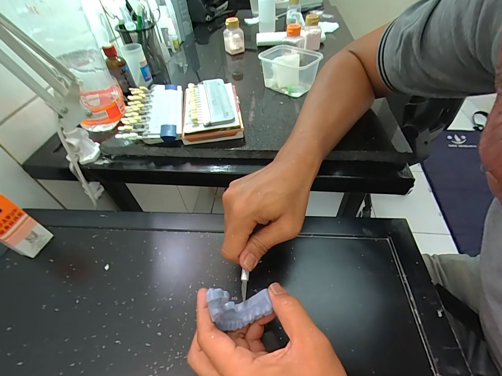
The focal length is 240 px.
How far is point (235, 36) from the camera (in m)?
0.592
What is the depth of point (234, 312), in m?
0.214
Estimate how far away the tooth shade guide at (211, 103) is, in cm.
41.8
